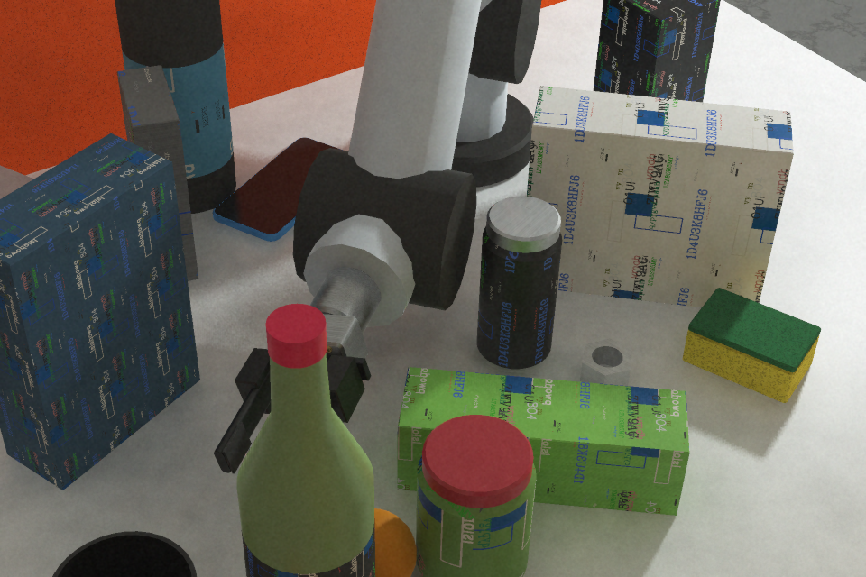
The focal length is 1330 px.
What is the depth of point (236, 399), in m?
1.05
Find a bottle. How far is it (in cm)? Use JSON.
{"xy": [305, 467], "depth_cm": 70.0}
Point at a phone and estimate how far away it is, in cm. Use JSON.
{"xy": [271, 193], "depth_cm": 124.7}
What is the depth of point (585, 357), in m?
1.06
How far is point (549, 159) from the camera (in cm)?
107.4
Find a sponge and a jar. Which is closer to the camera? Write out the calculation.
Sponge: at (750, 344), depth ≈ 105.0 cm
Jar: at (474, 499), depth ≈ 83.6 cm
Compare the depths: 83.6 < 105.0
Closer to the camera: jar
